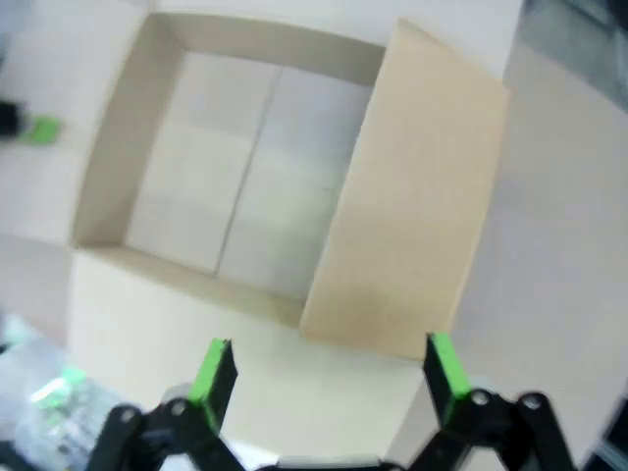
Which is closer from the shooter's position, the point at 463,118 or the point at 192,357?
the point at 463,118

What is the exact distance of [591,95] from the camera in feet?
1.144

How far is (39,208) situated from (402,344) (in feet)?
1.624

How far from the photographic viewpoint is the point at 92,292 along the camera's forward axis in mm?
295

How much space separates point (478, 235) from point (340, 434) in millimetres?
208

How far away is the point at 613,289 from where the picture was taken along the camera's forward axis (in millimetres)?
363

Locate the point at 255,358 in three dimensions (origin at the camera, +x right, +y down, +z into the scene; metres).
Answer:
(-0.053, 0.097, 0.285)

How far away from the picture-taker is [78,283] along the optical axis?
11.63 inches

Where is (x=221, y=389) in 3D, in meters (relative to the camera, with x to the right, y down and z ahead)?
(-0.034, 0.052, 0.116)

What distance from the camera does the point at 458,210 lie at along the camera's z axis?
255 millimetres

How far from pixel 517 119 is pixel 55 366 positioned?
0.850 metres

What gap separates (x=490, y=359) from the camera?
375 millimetres

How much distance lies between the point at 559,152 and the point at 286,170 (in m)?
0.332

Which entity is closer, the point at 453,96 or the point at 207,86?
the point at 453,96

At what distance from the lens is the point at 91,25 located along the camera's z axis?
0.382m

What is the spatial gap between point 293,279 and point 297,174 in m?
0.111

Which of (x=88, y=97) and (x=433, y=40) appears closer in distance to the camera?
(x=433, y=40)

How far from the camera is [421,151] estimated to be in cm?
23.9

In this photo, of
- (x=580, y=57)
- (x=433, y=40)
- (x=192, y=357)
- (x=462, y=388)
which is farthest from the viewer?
(x=580, y=57)

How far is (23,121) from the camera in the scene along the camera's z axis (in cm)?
39.3

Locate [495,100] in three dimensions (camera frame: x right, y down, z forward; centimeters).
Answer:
(14.4, -11.6, 25.1)

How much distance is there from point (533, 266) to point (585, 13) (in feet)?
5.366

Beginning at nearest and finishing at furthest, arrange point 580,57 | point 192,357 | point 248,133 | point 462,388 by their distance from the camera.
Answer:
point 462,388
point 192,357
point 248,133
point 580,57
